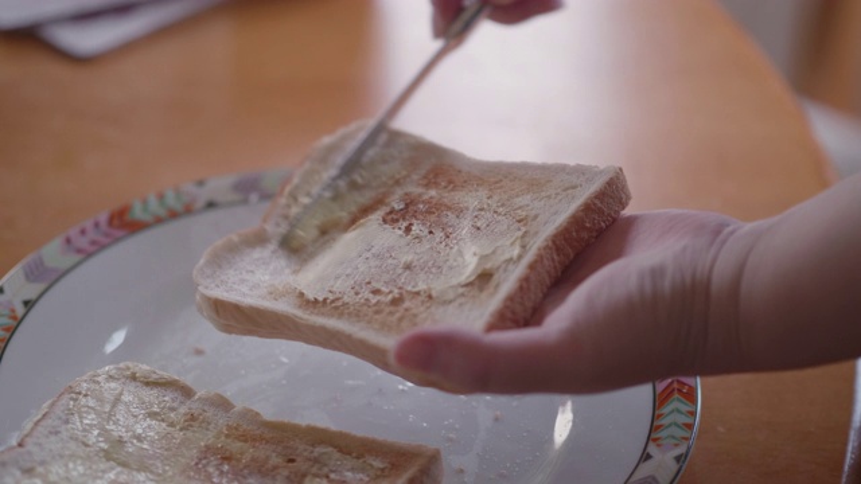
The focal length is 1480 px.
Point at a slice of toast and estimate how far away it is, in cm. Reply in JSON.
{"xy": [408, 249], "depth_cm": 41.9}
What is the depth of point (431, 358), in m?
0.346
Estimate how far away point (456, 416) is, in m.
0.419
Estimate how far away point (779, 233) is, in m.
0.356
